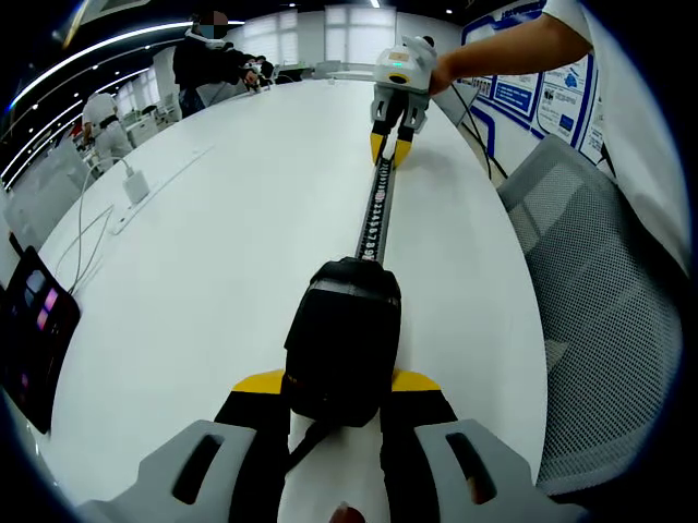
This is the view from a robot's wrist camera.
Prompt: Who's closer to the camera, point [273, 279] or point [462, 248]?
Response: point [273, 279]

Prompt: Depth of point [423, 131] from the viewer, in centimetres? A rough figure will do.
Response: about 48 cm

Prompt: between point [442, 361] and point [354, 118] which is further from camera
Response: point [354, 118]

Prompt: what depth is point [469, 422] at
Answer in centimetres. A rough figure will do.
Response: about 6 cm

